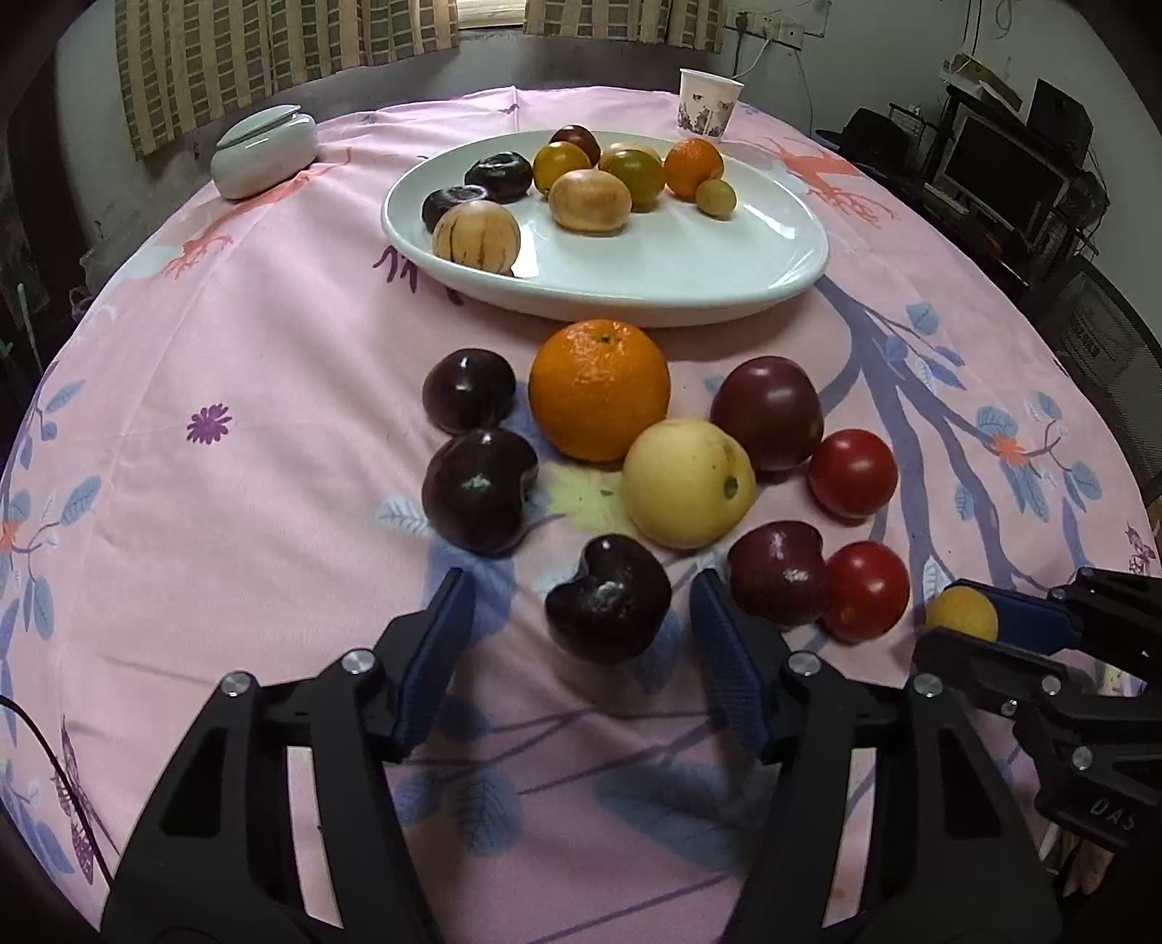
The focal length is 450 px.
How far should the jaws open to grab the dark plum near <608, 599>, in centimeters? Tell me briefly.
Maybe 2.6 centimeters.
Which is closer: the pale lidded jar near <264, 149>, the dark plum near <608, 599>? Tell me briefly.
The dark plum is nearer the lens.
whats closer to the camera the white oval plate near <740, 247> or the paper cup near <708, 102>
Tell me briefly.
The white oval plate is nearer the lens.
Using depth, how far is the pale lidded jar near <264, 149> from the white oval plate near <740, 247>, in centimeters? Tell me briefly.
About 48.6 centimeters apart.
